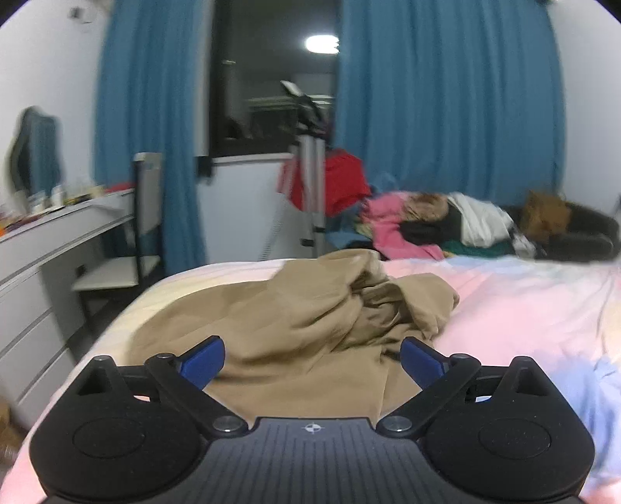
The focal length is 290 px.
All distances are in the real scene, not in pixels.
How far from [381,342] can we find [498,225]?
3.353 ft

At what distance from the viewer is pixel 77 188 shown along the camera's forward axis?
3.845 feet

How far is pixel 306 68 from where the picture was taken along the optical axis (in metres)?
1.415

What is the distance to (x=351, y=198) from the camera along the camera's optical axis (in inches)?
47.03

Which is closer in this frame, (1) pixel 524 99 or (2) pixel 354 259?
(2) pixel 354 259

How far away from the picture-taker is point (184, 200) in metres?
1.478

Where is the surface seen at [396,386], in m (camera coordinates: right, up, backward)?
(0.073, -0.104, -0.230)

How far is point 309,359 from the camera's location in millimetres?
251

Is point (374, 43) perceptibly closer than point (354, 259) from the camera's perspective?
No

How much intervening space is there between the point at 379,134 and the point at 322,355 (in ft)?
4.542

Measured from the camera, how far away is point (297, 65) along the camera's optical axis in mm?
1412

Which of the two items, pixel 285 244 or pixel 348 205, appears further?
pixel 285 244

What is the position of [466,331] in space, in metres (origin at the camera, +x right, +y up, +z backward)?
(0.191, -0.079, -0.317)

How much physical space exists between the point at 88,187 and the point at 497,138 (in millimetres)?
2348

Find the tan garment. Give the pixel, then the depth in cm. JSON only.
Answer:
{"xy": [311, 310], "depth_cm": 26.0}

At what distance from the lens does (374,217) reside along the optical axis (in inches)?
50.47

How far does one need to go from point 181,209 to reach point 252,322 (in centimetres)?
145.5

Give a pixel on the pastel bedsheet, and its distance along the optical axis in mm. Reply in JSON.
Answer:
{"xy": [524, 310], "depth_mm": 354}

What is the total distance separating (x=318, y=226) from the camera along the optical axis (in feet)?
4.068
